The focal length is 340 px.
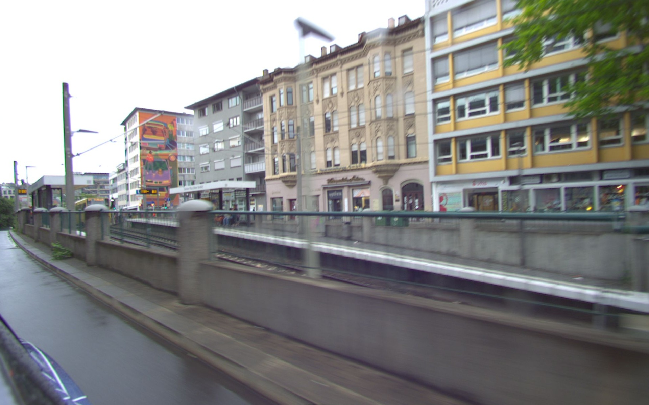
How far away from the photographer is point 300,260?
654 inches

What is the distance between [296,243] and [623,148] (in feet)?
69.3

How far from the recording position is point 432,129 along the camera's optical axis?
27869 mm

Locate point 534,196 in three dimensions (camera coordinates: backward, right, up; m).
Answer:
(-23.87, 15.24, 0.32)

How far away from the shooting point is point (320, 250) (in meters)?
14.6

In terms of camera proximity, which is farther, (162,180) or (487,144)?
(162,180)

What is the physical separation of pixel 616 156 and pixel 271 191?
31.8m

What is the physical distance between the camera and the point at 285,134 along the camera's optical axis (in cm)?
3796

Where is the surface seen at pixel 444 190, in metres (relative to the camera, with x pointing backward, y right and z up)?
(-27.87, 10.33, 0.86)

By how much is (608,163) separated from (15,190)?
160 feet

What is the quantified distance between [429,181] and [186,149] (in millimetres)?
63442

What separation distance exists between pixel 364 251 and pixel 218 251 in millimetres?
9572

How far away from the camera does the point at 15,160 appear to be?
1284 inches

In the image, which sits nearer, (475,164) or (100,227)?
(100,227)

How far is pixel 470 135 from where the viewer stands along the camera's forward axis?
26416mm

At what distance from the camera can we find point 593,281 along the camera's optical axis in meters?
9.89

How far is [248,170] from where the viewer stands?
144 ft

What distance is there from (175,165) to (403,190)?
198 ft

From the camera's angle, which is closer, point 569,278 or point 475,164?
point 569,278

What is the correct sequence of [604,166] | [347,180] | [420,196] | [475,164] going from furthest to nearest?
[347,180] → [420,196] → [475,164] → [604,166]

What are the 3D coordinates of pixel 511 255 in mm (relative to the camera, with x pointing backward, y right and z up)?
(-11684, 6668, -1842)

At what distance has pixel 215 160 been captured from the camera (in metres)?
48.6

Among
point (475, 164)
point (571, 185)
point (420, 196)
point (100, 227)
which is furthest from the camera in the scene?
point (420, 196)
